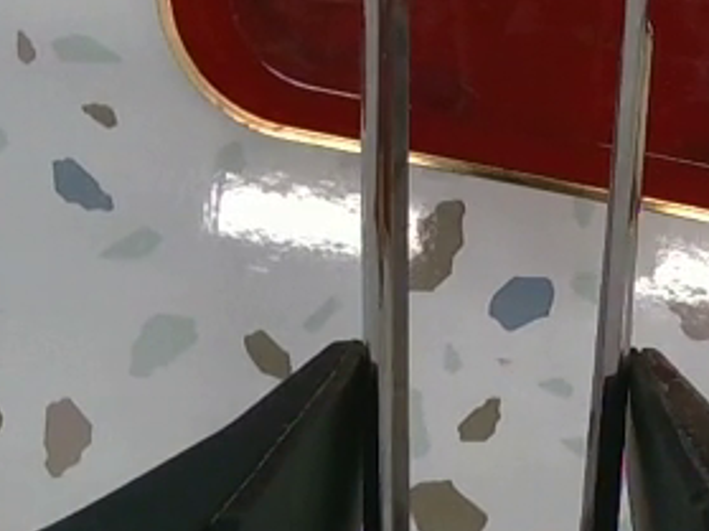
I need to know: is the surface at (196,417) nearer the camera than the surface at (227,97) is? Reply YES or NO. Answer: NO
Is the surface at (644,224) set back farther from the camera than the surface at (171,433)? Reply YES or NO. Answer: NO
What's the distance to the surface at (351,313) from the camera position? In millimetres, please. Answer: roughly 237 mm
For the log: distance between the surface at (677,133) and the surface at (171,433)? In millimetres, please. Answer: roughly 140 mm
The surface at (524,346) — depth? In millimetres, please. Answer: roughly 231 mm
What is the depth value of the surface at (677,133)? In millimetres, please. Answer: roughly 207 mm
